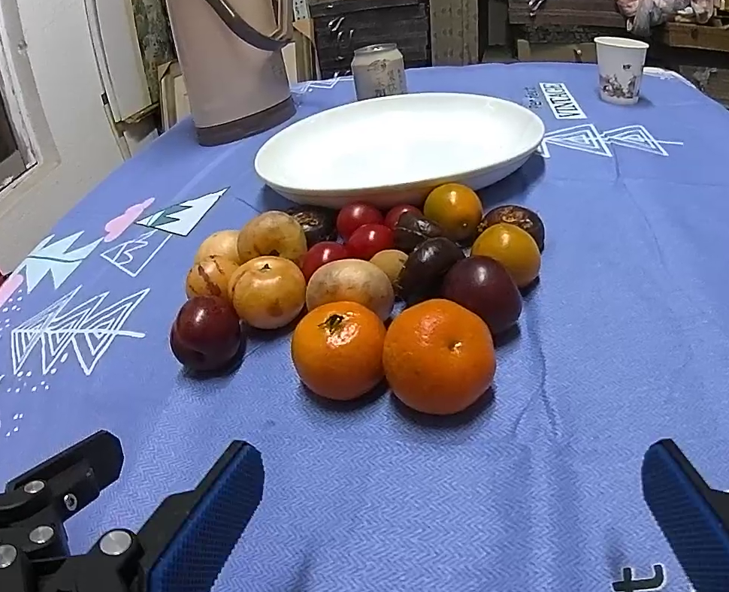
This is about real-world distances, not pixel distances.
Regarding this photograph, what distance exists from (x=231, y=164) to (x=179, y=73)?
1.329m

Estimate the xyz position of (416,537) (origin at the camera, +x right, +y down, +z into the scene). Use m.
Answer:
(0.016, 0.087, 0.149)

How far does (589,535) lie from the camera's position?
0.431ft

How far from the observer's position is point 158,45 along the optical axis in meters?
1.542

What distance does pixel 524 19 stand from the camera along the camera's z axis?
4.002 feet

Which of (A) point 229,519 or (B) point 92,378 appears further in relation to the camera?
(B) point 92,378

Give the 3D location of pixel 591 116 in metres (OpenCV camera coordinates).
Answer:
(0.254, -0.215, 0.461)

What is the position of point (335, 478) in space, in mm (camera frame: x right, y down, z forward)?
(-14, 74, 178)

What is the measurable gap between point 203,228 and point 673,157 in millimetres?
440

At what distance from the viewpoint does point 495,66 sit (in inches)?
27.57

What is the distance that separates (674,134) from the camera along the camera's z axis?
394 mm

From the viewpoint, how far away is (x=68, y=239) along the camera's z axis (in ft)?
1.543

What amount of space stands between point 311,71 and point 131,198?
1.136 m

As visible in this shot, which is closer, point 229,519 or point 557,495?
point 229,519

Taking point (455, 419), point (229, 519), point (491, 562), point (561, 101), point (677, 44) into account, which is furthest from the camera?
point (677, 44)

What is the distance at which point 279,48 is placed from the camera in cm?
58.6

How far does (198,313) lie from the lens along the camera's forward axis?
23.4cm

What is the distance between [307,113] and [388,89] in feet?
0.526

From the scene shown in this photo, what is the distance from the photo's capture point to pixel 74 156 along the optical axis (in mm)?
1311

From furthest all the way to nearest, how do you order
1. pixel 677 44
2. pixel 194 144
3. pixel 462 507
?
pixel 677 44
pixel 194 144
pixel 462 507

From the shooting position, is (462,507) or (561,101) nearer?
(462,507)

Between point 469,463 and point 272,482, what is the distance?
0.272 feet

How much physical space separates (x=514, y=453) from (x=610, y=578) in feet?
0.211
